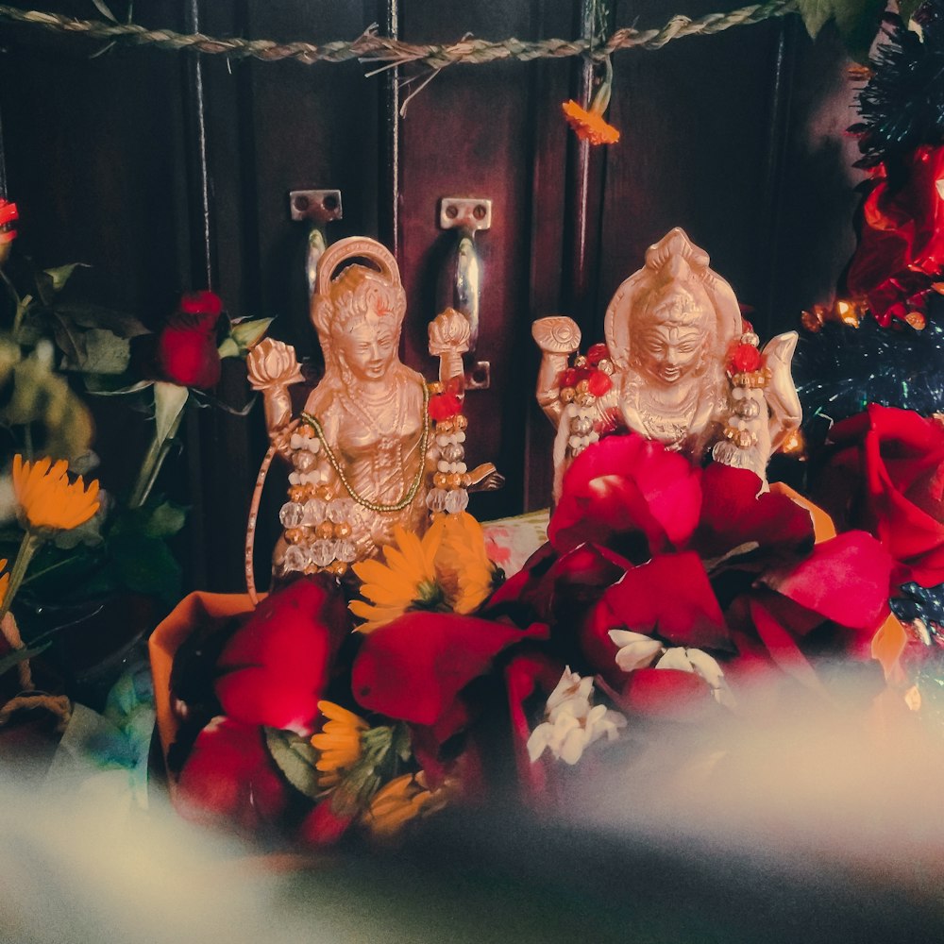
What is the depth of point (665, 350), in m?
0.571
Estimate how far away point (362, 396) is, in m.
0.536
